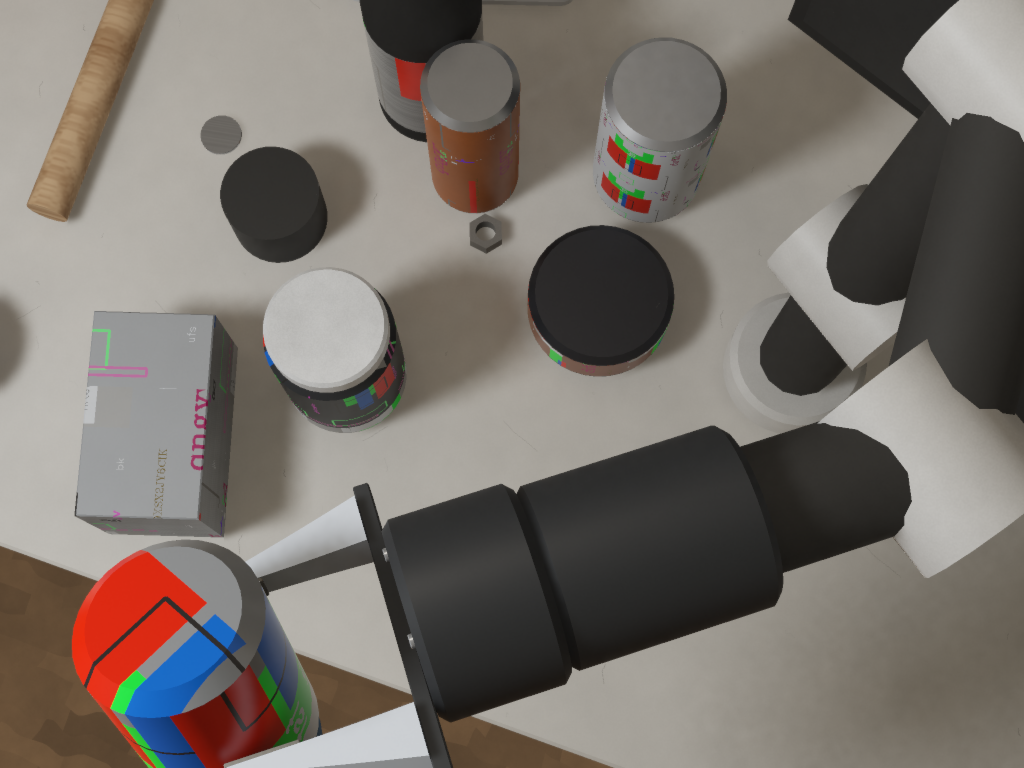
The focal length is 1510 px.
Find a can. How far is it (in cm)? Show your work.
Position in the image: (472, 124)
Edge pixels: (425, 126), (519, 126)
Apparent span = 519 - 425 = 94 px
Real span ≈ 5.1 cm
Distance = focal length × real span / apparent span = 1510 × 5.1 / 94 = 81.9 cm
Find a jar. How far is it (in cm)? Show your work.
Position in the image: (191, 658)
Edge pixels: (131, 554), (234, 759)
Apparent span = √((234 - 131)² + (759 - 554)²) = 229 px
Real span ≈ 7.4 cm
Distance = focal length × real span / apparent span = 1510 × 7.4 / 229 = 48.8 cm
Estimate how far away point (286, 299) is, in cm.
78.8
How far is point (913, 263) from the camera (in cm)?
63.5
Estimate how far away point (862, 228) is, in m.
0.642
